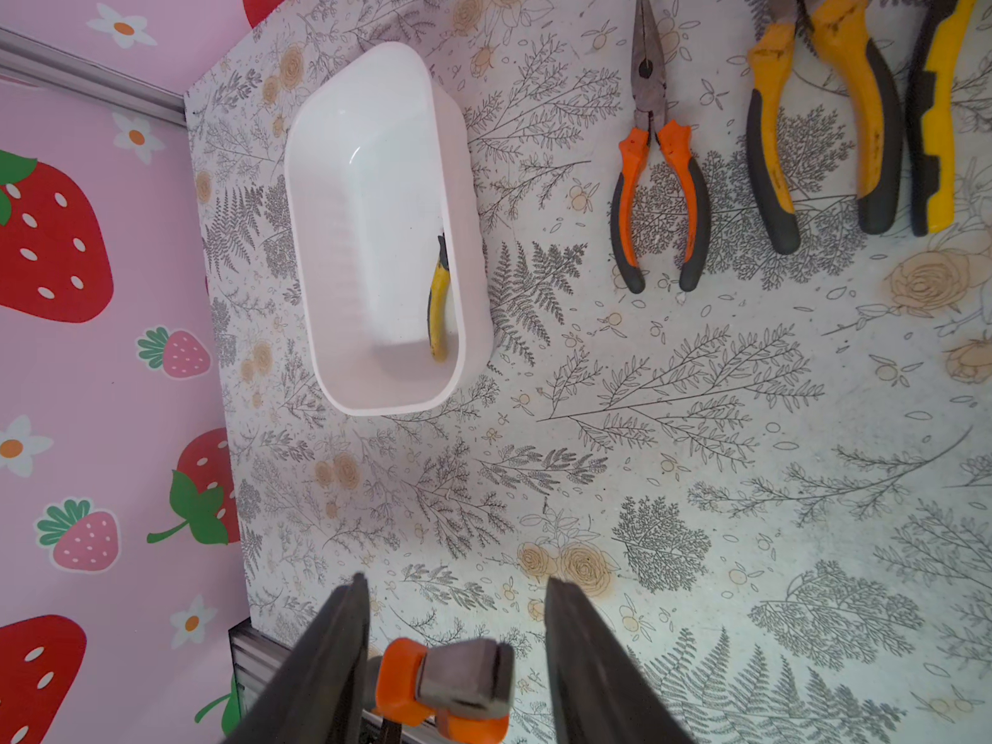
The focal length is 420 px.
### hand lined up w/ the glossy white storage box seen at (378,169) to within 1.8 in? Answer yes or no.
No

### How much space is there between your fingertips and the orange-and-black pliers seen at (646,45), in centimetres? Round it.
31 cm

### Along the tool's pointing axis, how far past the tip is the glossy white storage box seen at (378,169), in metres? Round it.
0.37 m

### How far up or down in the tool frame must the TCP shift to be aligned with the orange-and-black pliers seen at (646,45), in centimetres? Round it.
Up 14 cm

